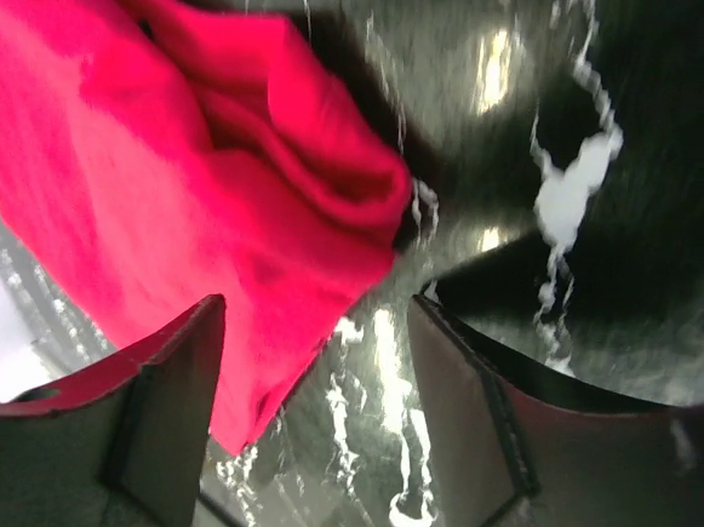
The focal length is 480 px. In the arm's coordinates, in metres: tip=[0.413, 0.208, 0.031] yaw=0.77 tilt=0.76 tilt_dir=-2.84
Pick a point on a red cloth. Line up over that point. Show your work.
Red cloth: pixel (193, 164)
Going straight down, the gripper lands at: (315, 306)
Gap right in the picture ≈ -0.028 m
Gap up in the picture ≈ 0.046 m
Picture right, in the arm's axes = (cos(yaw), sin(yaw)) = (cos(0.77), sin(0.77)) = (0.718, 0.696)
Picture up, in the arm's axes = (-sin(yaw), cos(yaw)) = (-0.696, 0.718)
Move = gap right × picture right + gap up × picture up = -0.028 × (0.718, 0.696) + 0.046 × (-0.696, 0.718) = (-0.052, 0.014) m
Goal = tip + move = (0.413, 0.208) + (-0.052, 0.014) = (0.361, 0.222) m
Distance to move = √((-0.052)² + 0.014²) = 0.054 m
Lined up already (within 0.02 m)? 0.054 ≥ 0.02, so no
